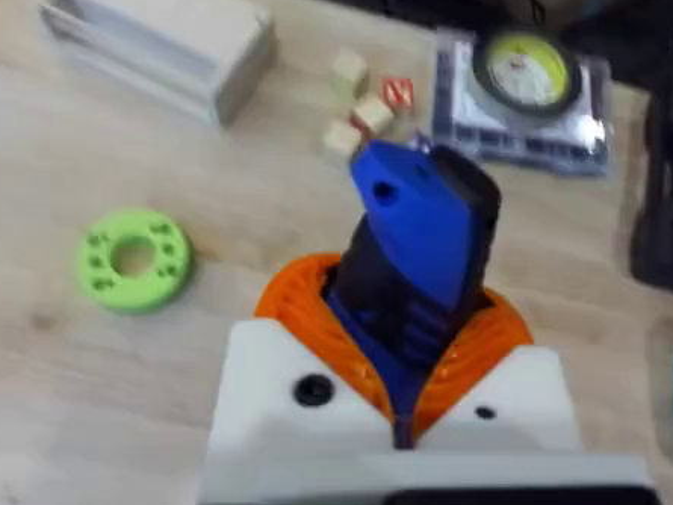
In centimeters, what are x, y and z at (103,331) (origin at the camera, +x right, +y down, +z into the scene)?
(-19.1, 6.6, 48.1)

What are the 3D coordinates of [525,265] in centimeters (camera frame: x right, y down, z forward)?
(18.4, 1.3, 52.3)

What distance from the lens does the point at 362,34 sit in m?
0.603

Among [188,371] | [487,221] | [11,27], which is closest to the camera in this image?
[487,221]

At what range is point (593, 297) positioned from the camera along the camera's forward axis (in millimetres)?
516

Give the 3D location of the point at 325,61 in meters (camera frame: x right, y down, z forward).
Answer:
(-0.011, -0.203, 0.588)

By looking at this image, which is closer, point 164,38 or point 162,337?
point 162,337

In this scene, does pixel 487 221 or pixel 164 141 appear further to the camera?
pixel 164 141

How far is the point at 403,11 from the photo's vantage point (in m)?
1.742

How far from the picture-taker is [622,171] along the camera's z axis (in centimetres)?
56.7

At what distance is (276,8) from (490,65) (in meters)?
0.244

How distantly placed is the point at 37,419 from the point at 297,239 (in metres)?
0.248

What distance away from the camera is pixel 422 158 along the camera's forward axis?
0.163 metres

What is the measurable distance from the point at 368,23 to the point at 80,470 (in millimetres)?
504

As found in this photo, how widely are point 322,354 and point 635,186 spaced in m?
0.531

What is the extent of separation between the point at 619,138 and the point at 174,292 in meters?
0.485

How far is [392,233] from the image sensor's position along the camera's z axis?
0.511 ft

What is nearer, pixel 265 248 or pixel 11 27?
pixel 265 248

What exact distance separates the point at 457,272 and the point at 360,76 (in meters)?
0.432

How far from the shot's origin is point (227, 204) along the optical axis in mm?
527

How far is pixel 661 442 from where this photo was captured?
47.0cm

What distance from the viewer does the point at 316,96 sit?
1.880 ft

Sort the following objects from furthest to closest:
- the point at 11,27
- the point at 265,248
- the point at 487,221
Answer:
1. the point at 11,27
2. the point at 265,248
3. the point at 487,221
